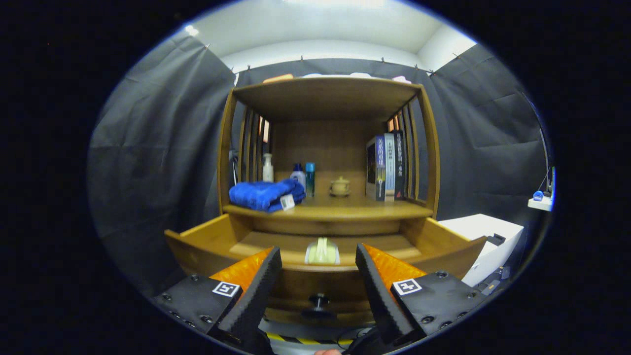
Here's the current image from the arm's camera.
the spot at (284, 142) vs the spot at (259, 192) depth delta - 0.347 m.
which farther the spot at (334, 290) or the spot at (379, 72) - The spot at (379, 72).
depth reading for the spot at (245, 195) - 0.367 m.
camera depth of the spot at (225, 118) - 0.353 m.
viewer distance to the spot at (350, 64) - 1.069 m.
